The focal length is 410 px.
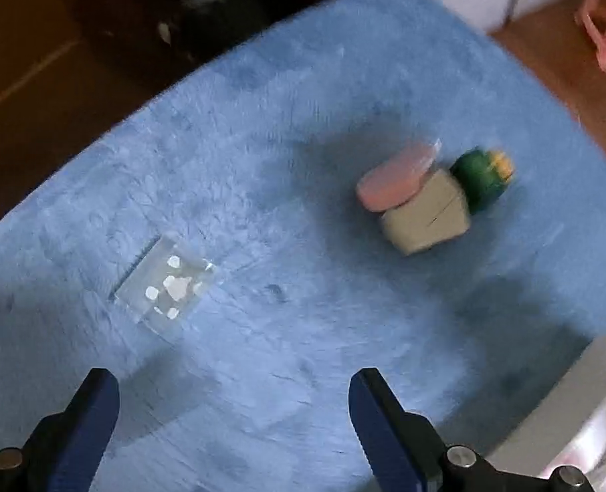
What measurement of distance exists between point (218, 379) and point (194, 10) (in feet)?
2.54

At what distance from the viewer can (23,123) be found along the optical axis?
102.1cm

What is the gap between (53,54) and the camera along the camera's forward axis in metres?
0.93

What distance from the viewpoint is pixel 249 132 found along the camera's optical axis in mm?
307

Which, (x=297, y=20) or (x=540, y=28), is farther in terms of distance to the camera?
(x=540, y=28)

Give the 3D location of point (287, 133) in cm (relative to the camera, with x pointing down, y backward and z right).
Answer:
(-8.5, -30.5, -1.0)

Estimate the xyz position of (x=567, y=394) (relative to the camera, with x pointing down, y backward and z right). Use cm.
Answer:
(8.9, -21.0, 17.3)

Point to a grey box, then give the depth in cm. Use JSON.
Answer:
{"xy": [426, 216], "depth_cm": 25.9}

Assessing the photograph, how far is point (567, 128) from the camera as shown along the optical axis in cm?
30.5

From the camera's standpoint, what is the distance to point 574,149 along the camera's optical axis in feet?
0.98

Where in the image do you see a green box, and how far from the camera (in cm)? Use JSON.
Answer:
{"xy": [482, 177], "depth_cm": 25.6}

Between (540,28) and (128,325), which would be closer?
(128,325)

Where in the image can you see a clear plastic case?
(165, 285)

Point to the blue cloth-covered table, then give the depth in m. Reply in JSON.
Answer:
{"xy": [295, 357], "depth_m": 0.256}

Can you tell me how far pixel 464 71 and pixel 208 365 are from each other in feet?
1.04

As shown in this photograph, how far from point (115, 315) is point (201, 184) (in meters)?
0.11

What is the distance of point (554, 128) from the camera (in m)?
0.30

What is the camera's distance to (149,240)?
11.11 inches

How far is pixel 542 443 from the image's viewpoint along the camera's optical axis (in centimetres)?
18.3

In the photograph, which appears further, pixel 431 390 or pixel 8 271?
pixel 8 271

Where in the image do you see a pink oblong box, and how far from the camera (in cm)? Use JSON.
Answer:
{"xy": [396, 175], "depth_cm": 26.0}
